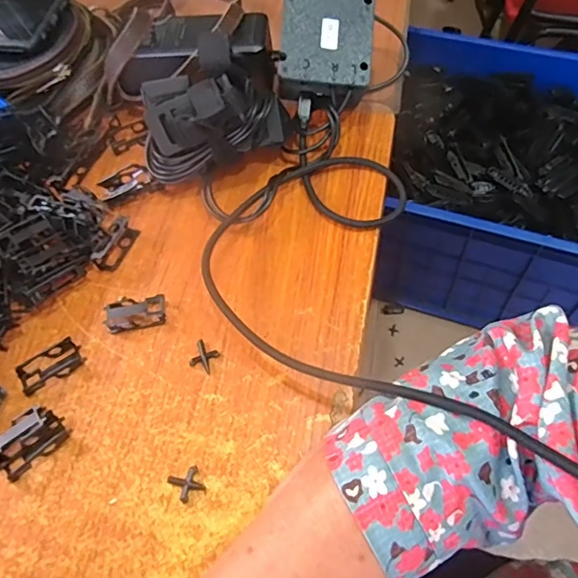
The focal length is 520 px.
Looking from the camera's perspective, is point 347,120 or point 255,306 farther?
point 347,120

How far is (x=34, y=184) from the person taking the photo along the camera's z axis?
40.5 centimetres

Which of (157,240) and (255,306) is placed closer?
(255,306)

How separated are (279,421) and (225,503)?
53mm

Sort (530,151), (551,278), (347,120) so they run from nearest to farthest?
(347,120) < (551,278) < (530,151)

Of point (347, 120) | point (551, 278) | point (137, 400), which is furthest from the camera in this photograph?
point (551, 278)

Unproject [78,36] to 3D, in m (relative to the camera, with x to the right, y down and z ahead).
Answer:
(-0.187, -0.225, 0.460)

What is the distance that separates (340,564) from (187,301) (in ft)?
0.64

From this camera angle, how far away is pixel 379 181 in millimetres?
395

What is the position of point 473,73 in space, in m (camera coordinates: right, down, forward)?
(0.344, -0.403, 0.931)

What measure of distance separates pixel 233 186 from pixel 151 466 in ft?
0.69

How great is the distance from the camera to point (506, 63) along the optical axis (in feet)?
2.97

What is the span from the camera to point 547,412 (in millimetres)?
230

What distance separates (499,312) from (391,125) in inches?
23.27

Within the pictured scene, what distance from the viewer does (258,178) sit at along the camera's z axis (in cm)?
40.9

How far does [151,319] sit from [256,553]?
173 mm

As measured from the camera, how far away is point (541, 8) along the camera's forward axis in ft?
2.94

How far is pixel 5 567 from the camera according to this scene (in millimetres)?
299

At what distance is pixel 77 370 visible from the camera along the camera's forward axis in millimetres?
351

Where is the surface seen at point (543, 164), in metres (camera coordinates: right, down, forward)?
(0.425, -0.209, 0.835)

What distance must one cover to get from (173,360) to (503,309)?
715mm

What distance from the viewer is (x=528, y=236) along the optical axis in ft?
2.28

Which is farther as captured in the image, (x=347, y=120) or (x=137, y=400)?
(x=347, y=120)
